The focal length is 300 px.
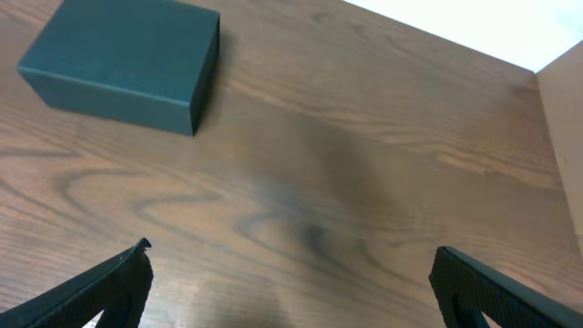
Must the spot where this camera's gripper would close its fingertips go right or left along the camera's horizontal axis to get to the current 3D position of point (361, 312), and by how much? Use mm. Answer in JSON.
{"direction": "right", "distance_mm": 93}

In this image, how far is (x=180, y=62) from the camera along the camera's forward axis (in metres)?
0.393

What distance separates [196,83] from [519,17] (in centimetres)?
67.7

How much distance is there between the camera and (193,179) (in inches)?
16.04

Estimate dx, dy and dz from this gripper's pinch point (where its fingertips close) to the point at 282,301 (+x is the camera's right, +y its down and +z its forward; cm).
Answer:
(-0.7, 13.6, 26.9)

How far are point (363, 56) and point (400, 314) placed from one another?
0.463 m

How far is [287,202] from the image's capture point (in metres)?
0.423

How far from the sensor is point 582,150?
0.542m

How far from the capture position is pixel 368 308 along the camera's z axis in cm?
38.2

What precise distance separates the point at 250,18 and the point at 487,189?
53.6 cm

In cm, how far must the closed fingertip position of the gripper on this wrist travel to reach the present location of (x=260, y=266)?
29.9

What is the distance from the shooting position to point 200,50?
408mm

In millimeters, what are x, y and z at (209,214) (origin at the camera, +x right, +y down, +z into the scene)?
(-105, 68, 391)

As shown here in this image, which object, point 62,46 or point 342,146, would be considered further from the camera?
point 342,146

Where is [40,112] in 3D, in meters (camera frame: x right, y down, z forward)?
(-0.342, -0.069, 0.403)

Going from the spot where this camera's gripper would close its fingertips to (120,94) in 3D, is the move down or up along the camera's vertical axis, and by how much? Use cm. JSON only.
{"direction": "up", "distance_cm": 11.9}

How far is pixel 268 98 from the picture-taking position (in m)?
0.498

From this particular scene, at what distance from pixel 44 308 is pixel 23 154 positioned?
0.433 m

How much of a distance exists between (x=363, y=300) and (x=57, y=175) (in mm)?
424

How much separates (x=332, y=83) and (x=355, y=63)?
8.0cm

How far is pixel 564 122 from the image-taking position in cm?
59.1

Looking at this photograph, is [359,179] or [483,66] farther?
[483,66]

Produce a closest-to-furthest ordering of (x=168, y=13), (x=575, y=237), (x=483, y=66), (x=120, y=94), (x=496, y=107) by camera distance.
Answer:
1. (x=120, y=94)
2. (x=168, y=13)
3. (x=575, y=237)
4. (x=496, y=107)
5. (x=483, y=66)

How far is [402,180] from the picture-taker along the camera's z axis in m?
0.483

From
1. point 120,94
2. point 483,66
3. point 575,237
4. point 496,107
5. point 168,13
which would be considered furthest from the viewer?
point 483,66

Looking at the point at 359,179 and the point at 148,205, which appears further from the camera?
the point at 359,179

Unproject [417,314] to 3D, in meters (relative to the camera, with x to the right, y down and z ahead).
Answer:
(0.172, 0.203, 0.392)
